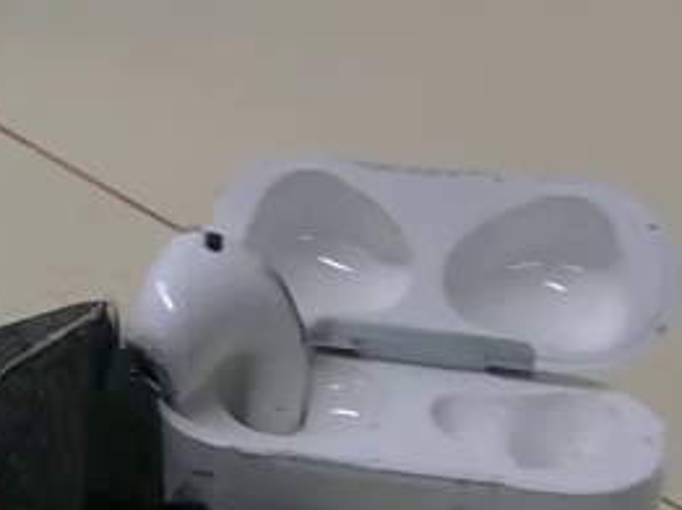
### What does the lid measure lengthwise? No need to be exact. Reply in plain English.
Probably 52mm.

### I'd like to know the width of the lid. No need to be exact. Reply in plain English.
I'd put it at 19mm.

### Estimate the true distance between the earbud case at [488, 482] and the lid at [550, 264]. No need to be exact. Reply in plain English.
About 31mm.

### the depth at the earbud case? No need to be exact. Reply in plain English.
About 100mm from the camera.

